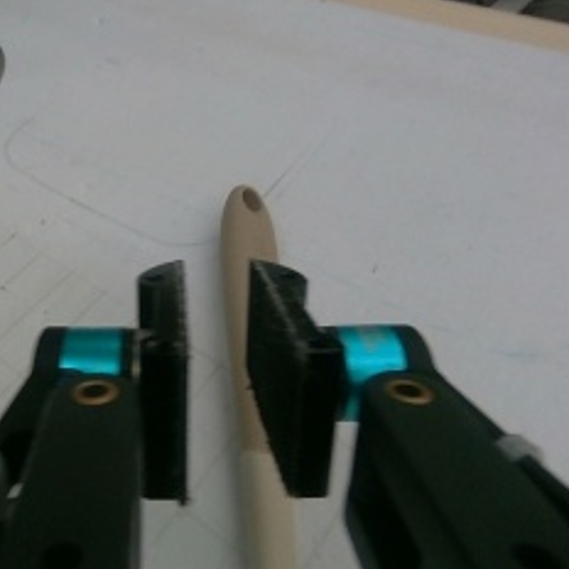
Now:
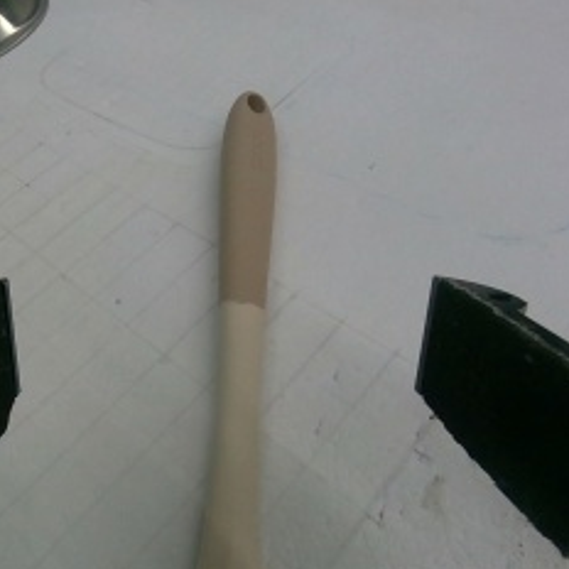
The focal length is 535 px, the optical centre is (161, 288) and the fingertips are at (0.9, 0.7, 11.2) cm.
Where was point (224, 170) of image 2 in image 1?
[225, 275]
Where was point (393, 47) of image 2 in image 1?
[378, 129]
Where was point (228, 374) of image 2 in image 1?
[256, 531]
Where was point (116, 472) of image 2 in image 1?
out of view
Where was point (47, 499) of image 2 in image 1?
out of view
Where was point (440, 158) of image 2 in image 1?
[443, 259]
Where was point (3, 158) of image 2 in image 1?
out of view
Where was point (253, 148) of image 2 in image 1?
[256, 254]
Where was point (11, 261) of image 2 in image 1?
out of view
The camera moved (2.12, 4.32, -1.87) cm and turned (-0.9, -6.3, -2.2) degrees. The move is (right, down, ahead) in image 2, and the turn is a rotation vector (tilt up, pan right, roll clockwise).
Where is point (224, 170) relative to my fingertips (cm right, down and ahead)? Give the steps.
Match in image 1: (225, 275)
Lens distortion: small
With the camera's turn undone = (225, 275) rotated by (0.9, 6.3, 2.2) degrees = (286, 270)
Disparity in y = 270 − 170 = 100 px
Pixels from centre = 270 − 288 = -18 px
Depth = (focal length × move down − pixels from centre × move ahead) ÷ disparity = (535 × 4.32 − (-18) × (-1.87)) ÷ 100 = (2311.2 − 33.66) ÷ 100 = 2277.54 ÷ 100 = 22.8 cm
Right of the camera = (x − centre x) × depth ÷ focal length = (224 − 161) × 22.8 ÷ 535 = 2.7 cm
Down from the camera = (y − centre y) × depth ÷ focal length = (170 − 288) × 22.8 ÷ 535 = -5.0 cm
Offset = (right, down, depth) − fingertips = (2.7, -5.0, 22.8) − (0.9, 0.7, 11.2) = (1.8, -5.7, 11.6) cm
Between the fingers? no
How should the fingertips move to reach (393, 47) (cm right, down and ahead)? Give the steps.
Match in image 1: (378, 129)
Lens distortion: small
With the camera's turn undone = (378, 129) rotated by (0.9, 6.3, 2.2) degrees = (458, 121)
Disparity in y = 121 − 47 = 74 px
Pixels from centre = 121 − 288 = -167 px
Depth = (focal length × move down − pixels from centre × move ahead) ÷ disparity = (535 × 4.32 − (-167) × (-1.87)) ÷ 74 = (2311.2 − 312.29) ÷ 74 = 1998.91 ÷ 74 = 27.0 cm
Right of the camera ≈ 11.8 cm
Down from the camera ≈ -12.3 cm
Offset = (right, down, depth) − fingertips = (11.8, -12.3, 27.0) − (0.9, 0.7, 11.2) = (10.9, -13.0, 15.8) cm
Between the fingers? no
